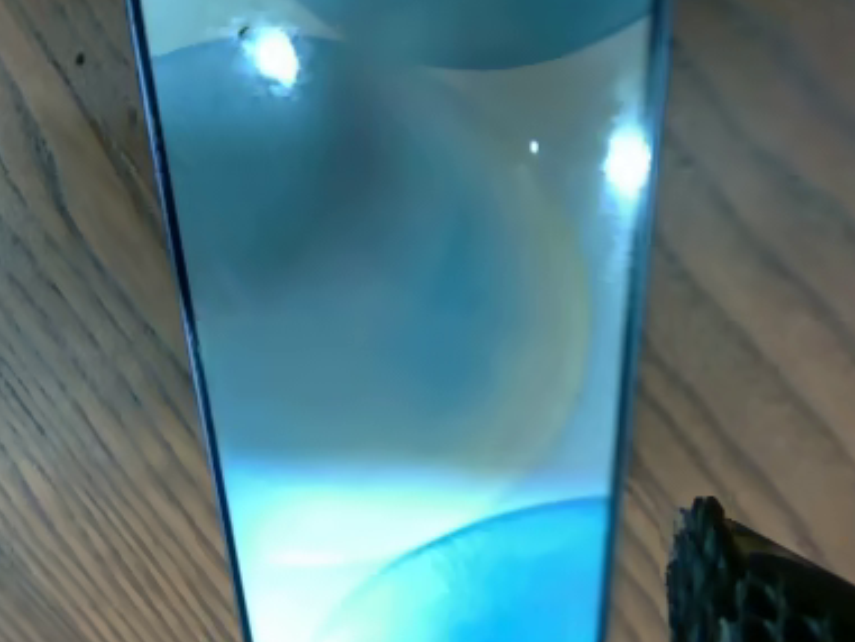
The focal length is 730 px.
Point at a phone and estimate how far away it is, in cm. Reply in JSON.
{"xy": [402, 290], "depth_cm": 11.8}
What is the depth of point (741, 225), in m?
0.122
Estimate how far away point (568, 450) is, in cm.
13.0
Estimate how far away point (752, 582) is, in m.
0.081
